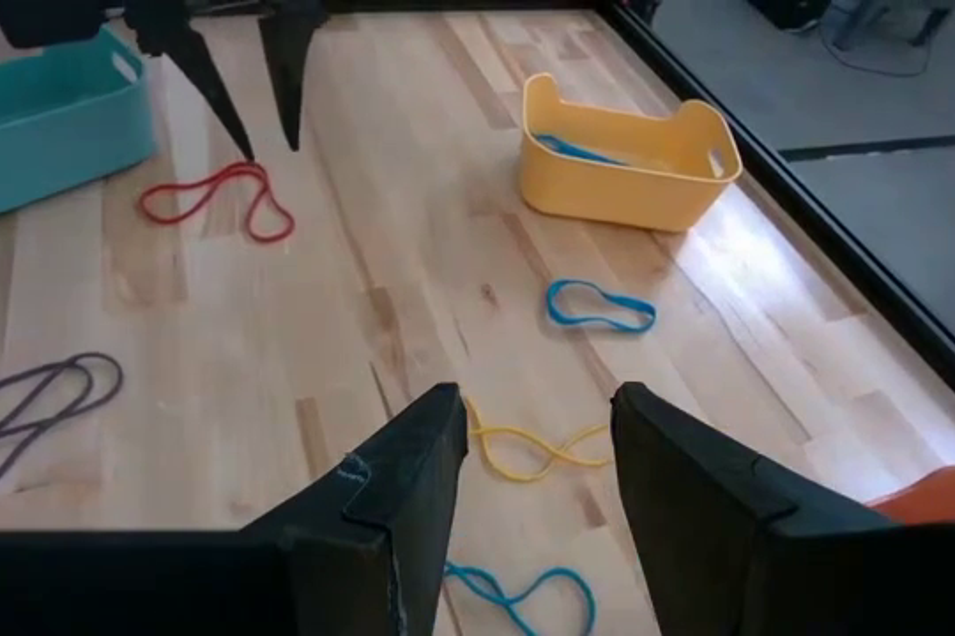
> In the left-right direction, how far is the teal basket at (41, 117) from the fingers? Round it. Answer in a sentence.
I need to move sideways to line up with the teal basket at (41, 117), and the move is 26 cm left.
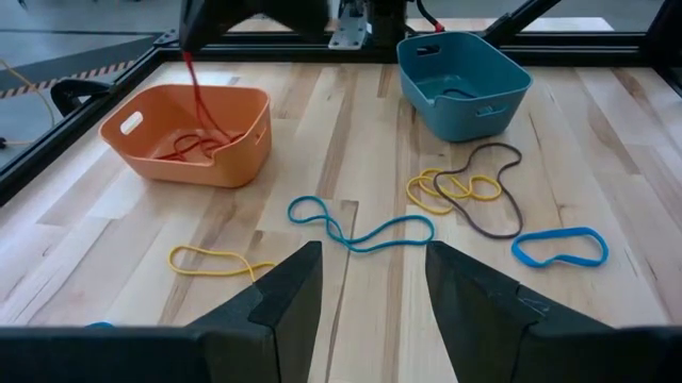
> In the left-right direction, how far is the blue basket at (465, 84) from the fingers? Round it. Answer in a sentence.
I need to move sideways to line up with the blue basket at (465, 84), and the move is 15 cm right.
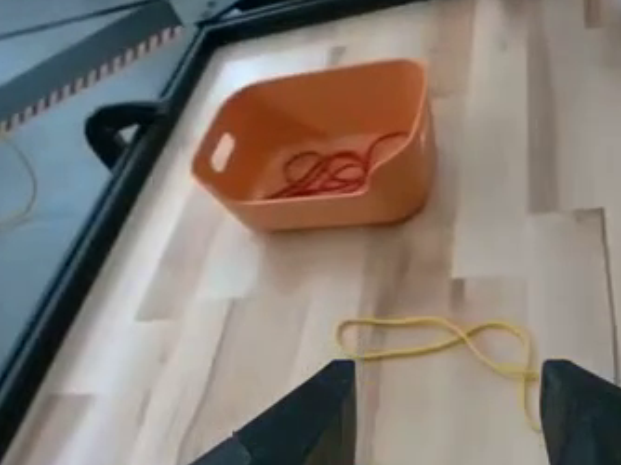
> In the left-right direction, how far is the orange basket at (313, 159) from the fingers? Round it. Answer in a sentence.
I need to move sideways to line up with the orange basket at (313, 159), and the move is 7 cm left.
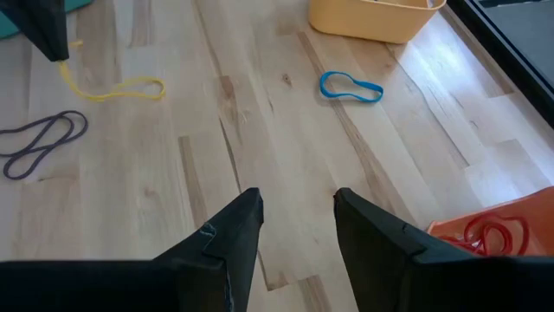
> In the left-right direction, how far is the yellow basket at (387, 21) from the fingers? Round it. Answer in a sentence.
I need to move sideways to line up with the yellow basket at (387, 21), and the move is 12 cm right.
